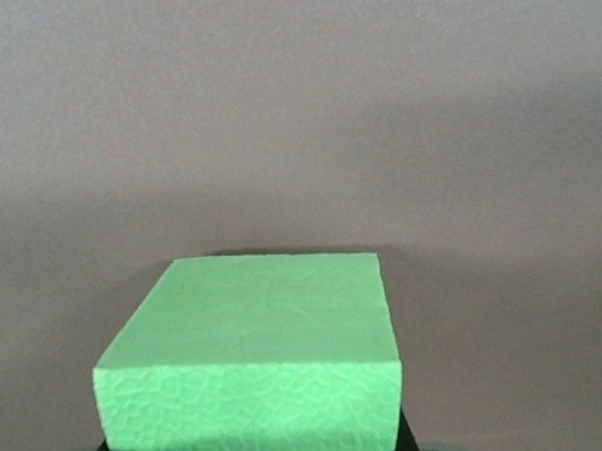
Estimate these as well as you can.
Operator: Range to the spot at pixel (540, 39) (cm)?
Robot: I'd say 16.4 centimetres.
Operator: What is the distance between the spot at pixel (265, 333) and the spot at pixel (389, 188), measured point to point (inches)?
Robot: It comes to 2.9 inches.
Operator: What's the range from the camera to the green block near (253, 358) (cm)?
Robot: Roughly 11.2 centimetres.
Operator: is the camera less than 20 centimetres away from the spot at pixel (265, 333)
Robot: Yes
